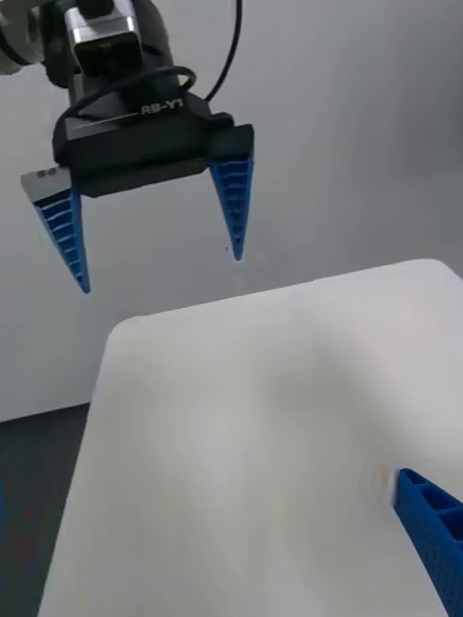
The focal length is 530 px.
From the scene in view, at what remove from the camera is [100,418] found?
0.708 metres

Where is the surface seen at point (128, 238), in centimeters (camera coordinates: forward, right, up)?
(174.2, -33.9, 22.9)

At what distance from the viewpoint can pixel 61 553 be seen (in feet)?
1.675

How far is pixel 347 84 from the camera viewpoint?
5.330ft

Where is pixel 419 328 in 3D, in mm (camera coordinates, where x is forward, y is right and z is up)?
(772, 268, -30)

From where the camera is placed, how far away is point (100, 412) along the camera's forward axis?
0.721 m

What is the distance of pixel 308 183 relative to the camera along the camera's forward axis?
1739mm

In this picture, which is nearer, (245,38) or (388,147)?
(245,38)

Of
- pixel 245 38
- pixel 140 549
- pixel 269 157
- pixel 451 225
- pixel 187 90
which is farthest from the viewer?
pixel 451 225

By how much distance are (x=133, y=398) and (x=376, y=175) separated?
1.306 metres

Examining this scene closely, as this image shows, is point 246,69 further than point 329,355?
Yes

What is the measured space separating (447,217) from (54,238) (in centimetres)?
173.3

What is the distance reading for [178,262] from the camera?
1801 mm

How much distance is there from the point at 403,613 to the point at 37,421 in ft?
5.982

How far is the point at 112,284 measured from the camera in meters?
1.803

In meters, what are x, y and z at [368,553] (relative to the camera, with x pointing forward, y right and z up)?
(0.466, 0.122, -0.219)

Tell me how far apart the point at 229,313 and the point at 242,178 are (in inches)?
21.69

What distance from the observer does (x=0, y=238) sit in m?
1.681

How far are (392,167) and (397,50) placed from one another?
337mm

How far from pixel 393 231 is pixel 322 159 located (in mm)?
366

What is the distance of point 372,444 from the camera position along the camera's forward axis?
58.5 cm

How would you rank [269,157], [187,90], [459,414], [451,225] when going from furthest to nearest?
[451,225]
[269,157]
[459,414]
[187,90]

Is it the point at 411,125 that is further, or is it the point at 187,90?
the point at 411,125
